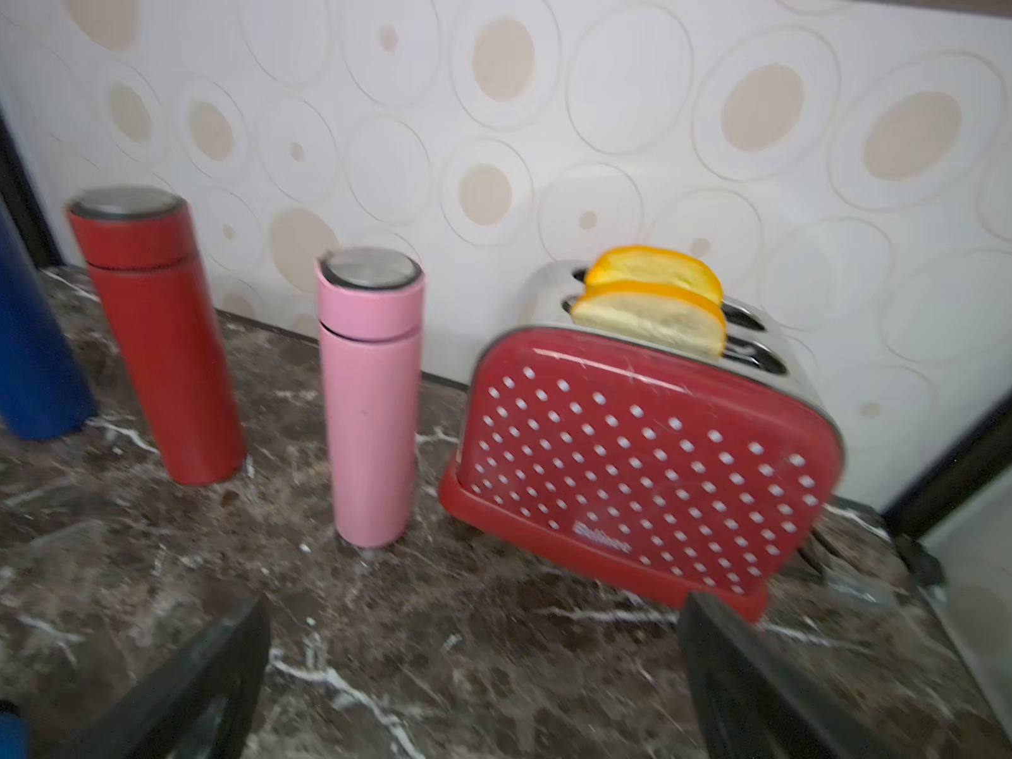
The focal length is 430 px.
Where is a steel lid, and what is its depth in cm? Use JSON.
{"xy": [355, 267], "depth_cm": 24.3}
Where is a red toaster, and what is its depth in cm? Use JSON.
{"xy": [646, 462], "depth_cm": 28.6}
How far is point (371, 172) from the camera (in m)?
0.47
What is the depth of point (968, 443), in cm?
42.4
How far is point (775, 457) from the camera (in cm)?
25.8
